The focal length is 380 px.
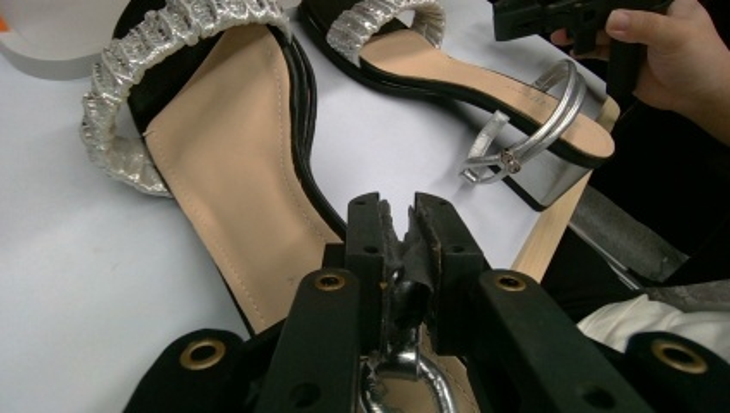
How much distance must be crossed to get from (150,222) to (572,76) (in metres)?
0.240

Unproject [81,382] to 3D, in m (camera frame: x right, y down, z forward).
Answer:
(-0.098, 0.061, 0.128)

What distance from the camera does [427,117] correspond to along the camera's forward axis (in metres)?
0.277

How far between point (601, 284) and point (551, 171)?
7.27 inches

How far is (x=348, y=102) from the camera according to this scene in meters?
0.258

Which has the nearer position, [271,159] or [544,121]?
[271,159]

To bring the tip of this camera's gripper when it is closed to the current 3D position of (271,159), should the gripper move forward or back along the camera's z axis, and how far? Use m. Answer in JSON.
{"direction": "forward", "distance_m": 0.041}

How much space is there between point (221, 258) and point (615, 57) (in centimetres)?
37.8

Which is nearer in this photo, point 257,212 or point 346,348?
point 346,348

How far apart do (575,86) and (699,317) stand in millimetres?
224

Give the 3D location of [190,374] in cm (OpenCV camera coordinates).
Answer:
(-2.6, 2.5, 5.5)

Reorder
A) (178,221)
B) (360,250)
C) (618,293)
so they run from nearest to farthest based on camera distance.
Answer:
(360,250)
(178,221)
(618,293)

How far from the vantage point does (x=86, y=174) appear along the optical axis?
0.170m

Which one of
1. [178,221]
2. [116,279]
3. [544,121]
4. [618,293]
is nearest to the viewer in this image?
[116,279]

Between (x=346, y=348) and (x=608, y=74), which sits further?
(x=608, y=74)

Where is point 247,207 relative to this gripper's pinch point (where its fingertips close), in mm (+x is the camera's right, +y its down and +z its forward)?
(-58, -7, 40)

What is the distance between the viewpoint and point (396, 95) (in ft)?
0.901

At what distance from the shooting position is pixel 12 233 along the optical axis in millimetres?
147

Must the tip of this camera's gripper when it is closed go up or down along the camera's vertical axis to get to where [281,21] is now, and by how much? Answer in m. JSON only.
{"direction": "up", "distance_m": 0.078}

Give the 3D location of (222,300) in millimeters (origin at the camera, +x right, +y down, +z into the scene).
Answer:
(-60, 40, 158)

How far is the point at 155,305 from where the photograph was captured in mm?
149

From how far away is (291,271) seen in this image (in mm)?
133

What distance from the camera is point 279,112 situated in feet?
0.502

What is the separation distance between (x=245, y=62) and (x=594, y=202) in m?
1.662

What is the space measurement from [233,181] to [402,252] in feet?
0.304

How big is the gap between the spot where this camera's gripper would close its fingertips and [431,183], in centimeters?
13.1

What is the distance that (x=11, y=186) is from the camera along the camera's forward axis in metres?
0.157
